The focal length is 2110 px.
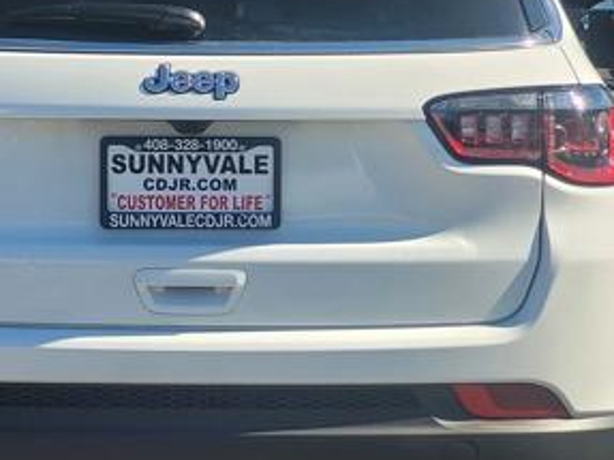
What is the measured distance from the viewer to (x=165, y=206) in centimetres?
389

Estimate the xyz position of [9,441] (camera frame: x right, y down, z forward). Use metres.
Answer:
(-0.54, 0.39, 3.82)

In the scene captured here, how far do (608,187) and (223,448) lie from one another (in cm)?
89

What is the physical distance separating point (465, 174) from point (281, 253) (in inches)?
14.8

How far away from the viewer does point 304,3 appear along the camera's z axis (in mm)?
4106

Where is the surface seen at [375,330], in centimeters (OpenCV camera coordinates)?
(13, 19, 390)

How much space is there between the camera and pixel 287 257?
388cm

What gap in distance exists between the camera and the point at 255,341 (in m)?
3.86

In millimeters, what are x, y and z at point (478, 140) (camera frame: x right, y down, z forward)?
(319, -168, 3967)

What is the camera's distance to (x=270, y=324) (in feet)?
12.7

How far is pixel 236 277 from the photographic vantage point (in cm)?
387

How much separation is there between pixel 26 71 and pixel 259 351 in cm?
68

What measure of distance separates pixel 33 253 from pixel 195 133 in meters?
0.37

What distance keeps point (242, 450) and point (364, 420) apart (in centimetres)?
23

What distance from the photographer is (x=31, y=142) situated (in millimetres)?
3884

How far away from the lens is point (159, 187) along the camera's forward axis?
3890mm

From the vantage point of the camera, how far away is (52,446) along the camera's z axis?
3.82m

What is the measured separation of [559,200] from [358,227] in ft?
1.27
